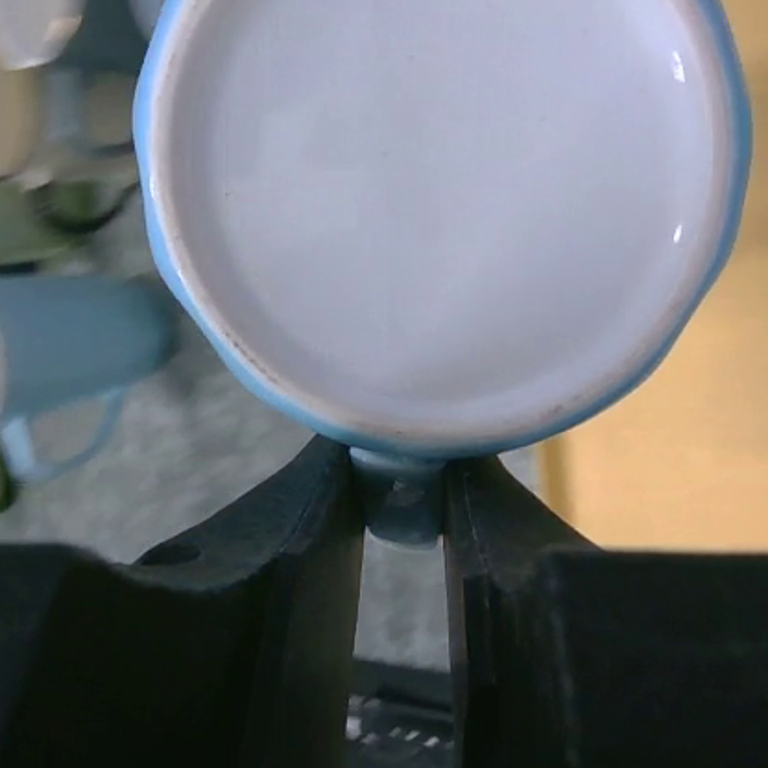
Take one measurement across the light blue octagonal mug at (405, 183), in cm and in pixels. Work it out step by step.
Physical size ≈ 7.4 cm
Edges: (143, 183), (744, 183)
Size in pixels = 744 − 143 = 601 px
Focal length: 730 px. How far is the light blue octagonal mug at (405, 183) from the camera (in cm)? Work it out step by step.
Depth = focal length × physical size ÷ size in pixels = 730 × 7.4 ÷ 601 = 9.0 cm
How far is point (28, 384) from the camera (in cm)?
37.9
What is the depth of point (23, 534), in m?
0.617
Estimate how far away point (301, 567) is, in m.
0.070
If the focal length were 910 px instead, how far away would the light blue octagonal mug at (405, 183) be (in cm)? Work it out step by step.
Depth = focal length × physical size ÷ size in pixels = 910 × 7.4 ÷ 601 = 11.2 cm
